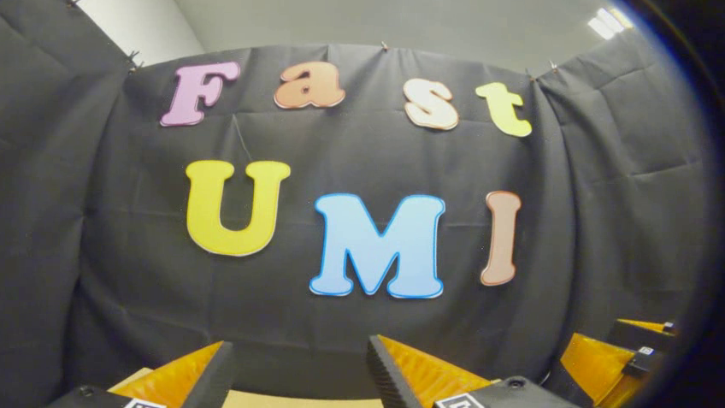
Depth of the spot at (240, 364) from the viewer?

It's about 0.627 m away.

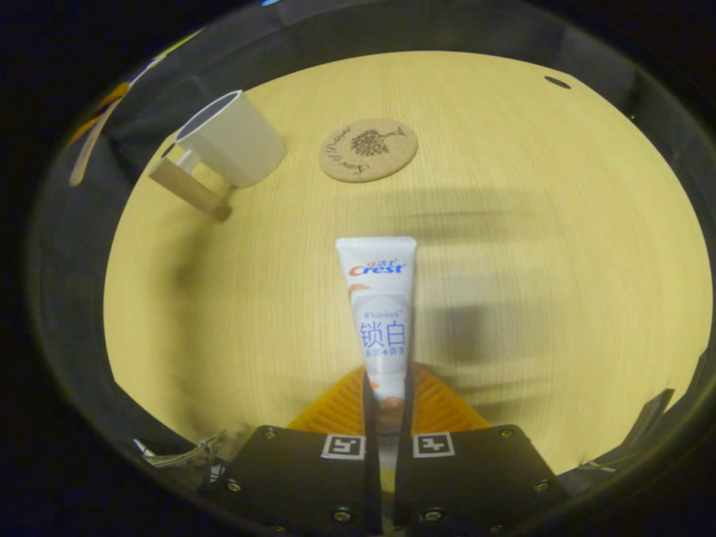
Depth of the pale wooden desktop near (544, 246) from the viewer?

It's about 0.143 m away.

